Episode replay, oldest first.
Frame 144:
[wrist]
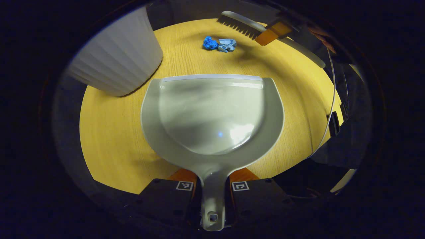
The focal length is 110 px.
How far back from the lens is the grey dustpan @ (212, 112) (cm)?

13.9

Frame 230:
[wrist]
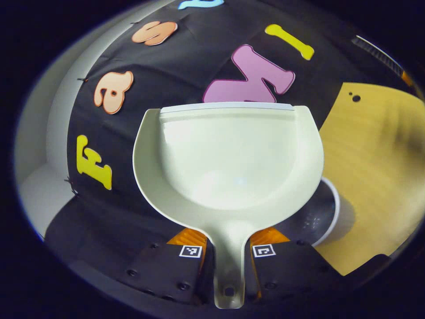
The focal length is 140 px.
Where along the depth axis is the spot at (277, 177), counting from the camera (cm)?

12.2

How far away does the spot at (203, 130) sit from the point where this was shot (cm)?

13.6

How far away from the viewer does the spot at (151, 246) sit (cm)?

7.3

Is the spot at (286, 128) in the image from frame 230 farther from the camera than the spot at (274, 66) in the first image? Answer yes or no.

no

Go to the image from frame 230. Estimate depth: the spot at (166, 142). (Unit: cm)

14.2

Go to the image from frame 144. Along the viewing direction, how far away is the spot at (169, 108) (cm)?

14.0

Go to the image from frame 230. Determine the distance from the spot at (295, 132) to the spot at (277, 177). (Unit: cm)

5.7

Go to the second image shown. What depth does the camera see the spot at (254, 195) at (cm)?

12.3

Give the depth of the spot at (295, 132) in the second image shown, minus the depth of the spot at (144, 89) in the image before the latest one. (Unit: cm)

-3.6

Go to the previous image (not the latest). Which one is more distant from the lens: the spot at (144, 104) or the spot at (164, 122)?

spot at (164, 122)

